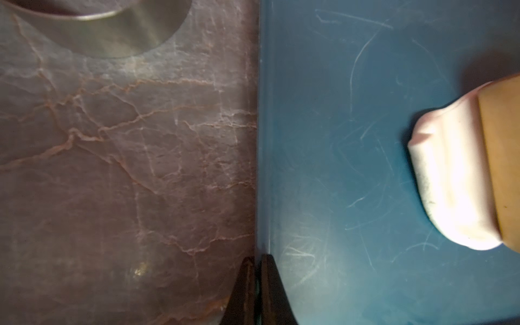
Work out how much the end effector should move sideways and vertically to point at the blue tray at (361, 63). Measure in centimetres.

right 6.0 and up 8.8

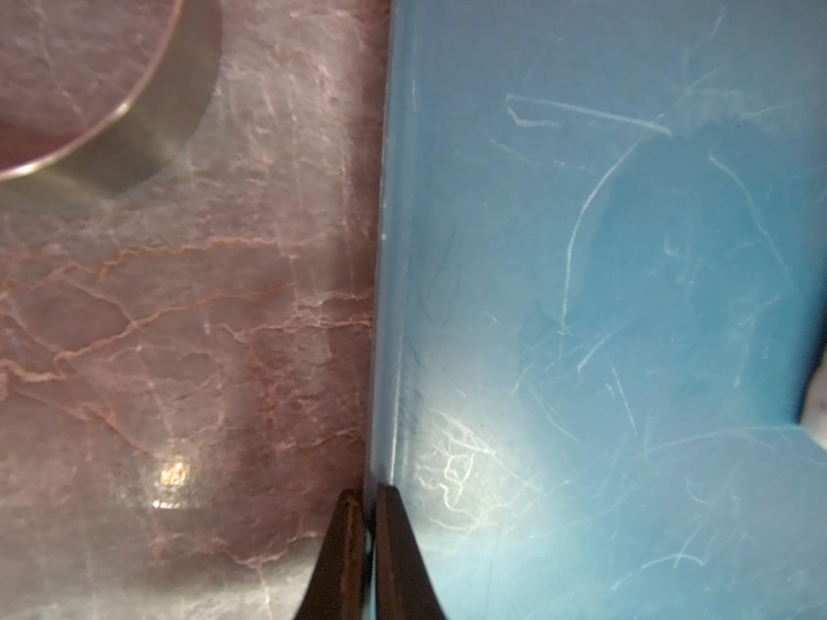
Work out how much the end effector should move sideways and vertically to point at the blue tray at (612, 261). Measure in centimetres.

right 6.7 and up 5.5

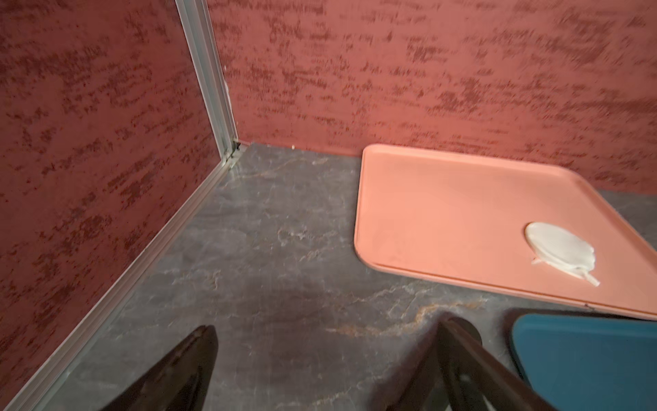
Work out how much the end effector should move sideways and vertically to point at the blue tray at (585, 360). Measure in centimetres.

right 24.0 and down 12.9

